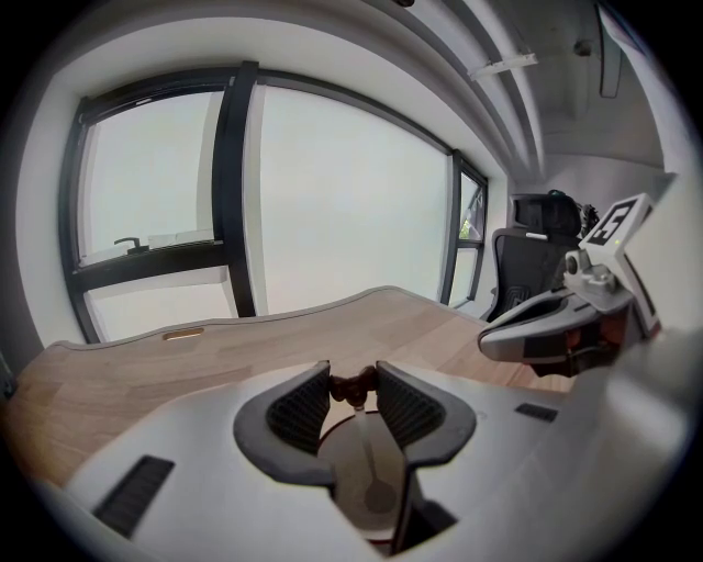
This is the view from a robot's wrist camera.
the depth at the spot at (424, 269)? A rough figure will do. 1.39 m.
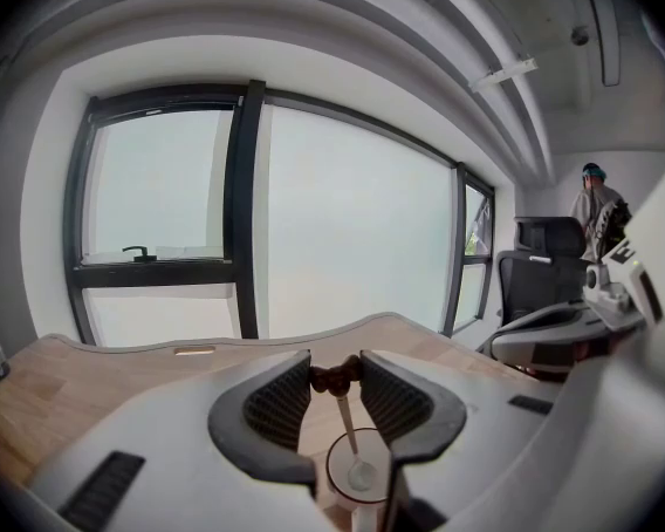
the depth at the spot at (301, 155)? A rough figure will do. 0.82 m.
